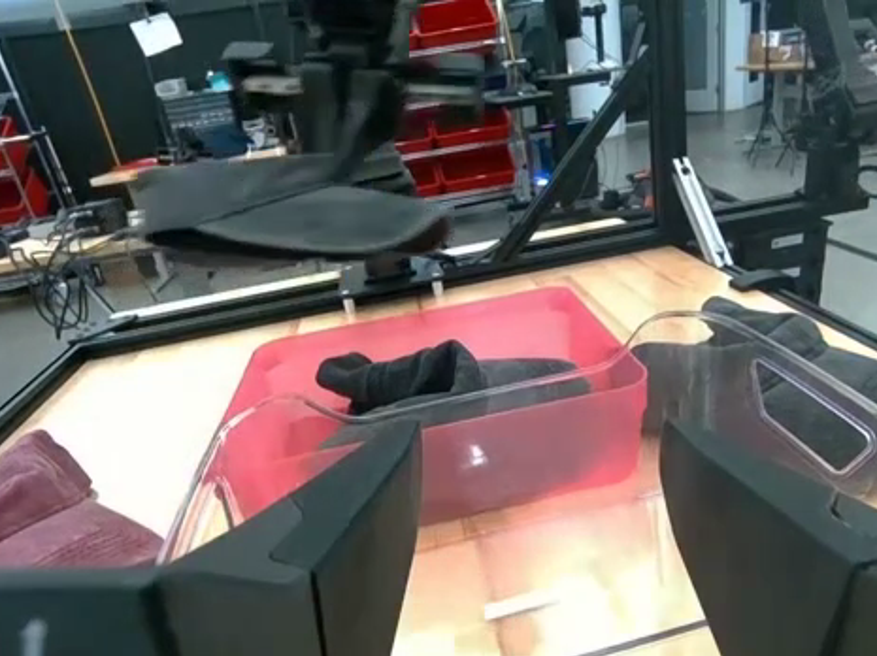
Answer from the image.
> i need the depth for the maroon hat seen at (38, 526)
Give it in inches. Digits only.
13.7
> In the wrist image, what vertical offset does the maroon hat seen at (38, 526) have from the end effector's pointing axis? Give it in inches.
down: 6.4
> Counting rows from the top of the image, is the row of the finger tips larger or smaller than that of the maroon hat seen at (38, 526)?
smaller
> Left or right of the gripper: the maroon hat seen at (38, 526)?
left
